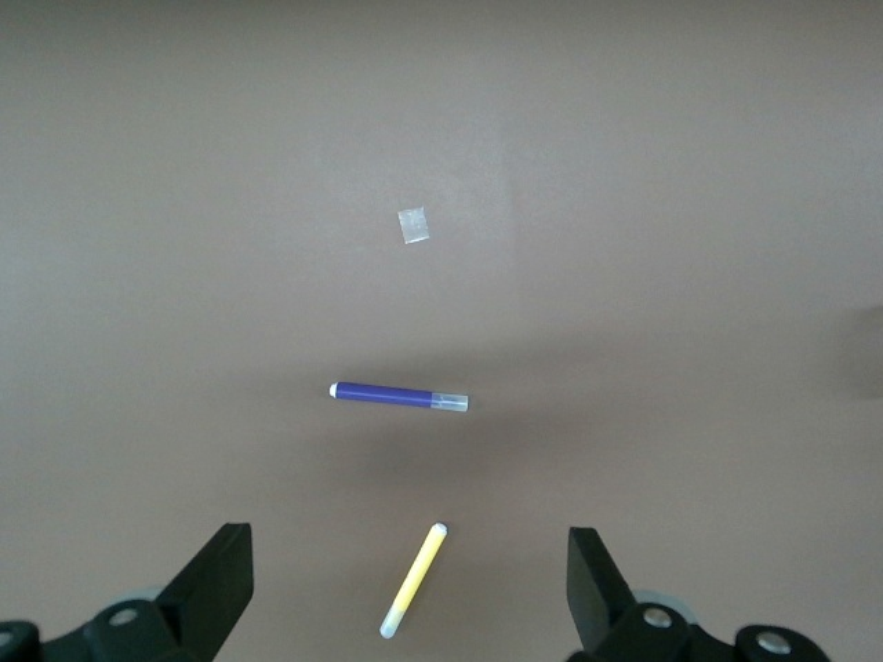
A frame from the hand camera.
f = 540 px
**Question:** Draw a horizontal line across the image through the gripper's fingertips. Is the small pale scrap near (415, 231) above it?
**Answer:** yes

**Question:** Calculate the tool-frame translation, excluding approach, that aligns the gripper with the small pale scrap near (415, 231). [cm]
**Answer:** 1.8 cm left, then 13.1 cm up

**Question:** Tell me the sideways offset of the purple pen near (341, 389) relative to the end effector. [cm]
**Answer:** 9.0 cm left

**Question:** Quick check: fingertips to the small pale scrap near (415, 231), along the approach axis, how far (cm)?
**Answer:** ~34.6 cm

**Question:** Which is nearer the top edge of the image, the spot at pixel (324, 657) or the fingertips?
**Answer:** the fingertips

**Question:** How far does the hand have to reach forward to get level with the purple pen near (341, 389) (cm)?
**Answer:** ~34.9 cm

